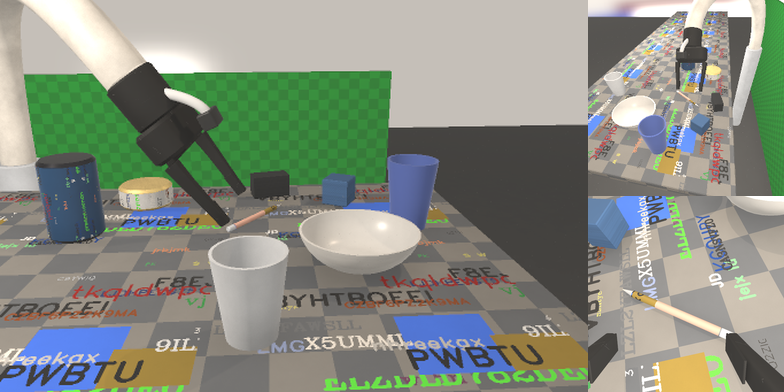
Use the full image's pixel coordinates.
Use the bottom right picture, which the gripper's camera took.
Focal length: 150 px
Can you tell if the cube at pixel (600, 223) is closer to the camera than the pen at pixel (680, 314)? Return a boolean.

False

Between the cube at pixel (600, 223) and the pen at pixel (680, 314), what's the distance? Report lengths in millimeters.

140 millimeters

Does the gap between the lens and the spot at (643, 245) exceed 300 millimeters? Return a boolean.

False

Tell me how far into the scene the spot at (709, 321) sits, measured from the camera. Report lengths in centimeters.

14.4 centimeters

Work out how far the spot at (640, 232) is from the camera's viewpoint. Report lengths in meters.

0.207 meters

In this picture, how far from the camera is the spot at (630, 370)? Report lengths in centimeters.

13.5 centimeters

